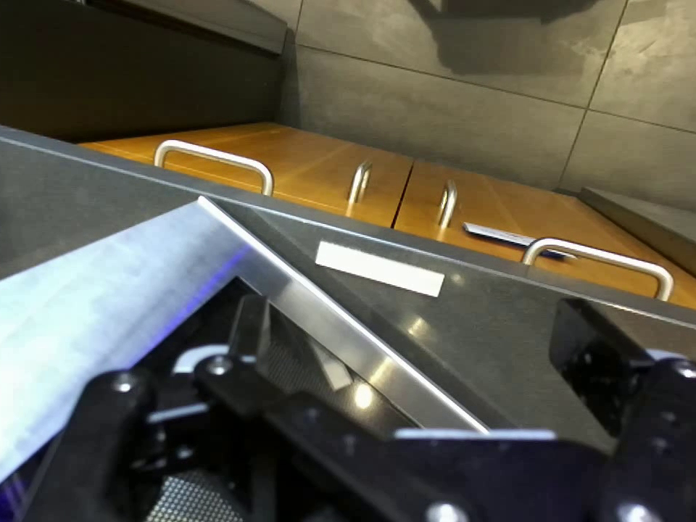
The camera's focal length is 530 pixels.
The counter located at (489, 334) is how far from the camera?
327 millimetres
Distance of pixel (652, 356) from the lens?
131 millimetres
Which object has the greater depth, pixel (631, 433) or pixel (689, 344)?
pixel (689, 344)
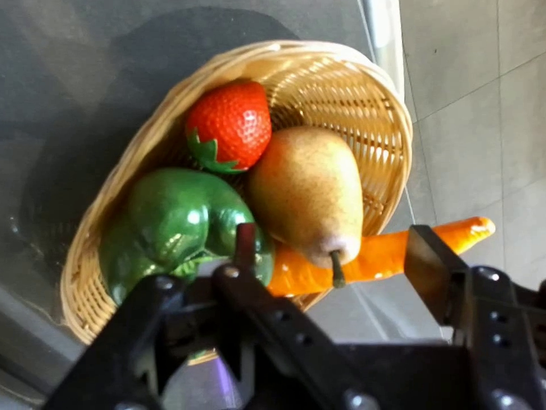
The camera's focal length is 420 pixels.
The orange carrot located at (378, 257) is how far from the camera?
213 millimetres
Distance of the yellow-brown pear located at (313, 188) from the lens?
198 millimetres
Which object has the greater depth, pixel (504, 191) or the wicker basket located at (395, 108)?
pixel (504, 191)
